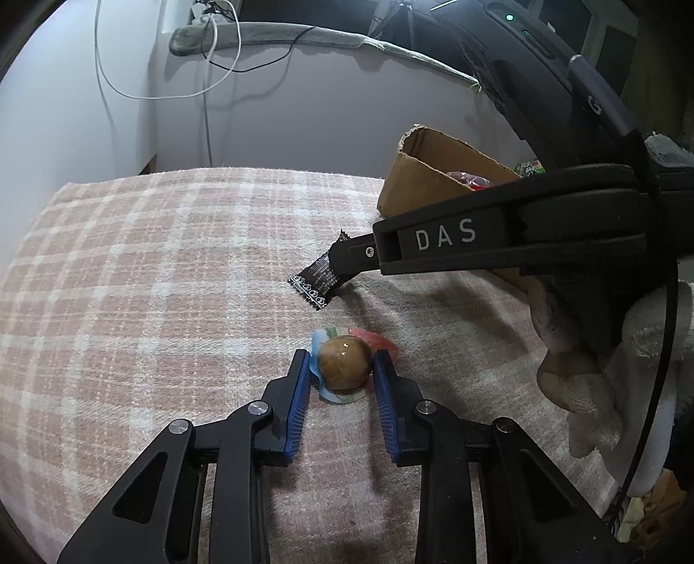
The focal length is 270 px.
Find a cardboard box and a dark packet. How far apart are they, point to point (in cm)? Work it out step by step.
Cardboard box: pixel (417, 181), depth ≈ 18.7 cm
Dark packet: pixel (316, 283), depth ≈ 16.0 cm
Difference across the image ≈ 10.8 cm
Depth difference = 18.7 - 16.0 = 2.7 cm
Total distance = √(difference across the image² + depth difference²) = √(10.8² + 2.7²) = 11.1 cm
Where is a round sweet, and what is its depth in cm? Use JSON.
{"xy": [345, 359], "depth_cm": 11.5}
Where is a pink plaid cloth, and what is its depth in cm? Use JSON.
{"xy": [148, 302], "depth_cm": 12.5}
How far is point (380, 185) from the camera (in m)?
0.270
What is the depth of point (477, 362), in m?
0.151
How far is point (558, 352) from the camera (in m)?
0.073
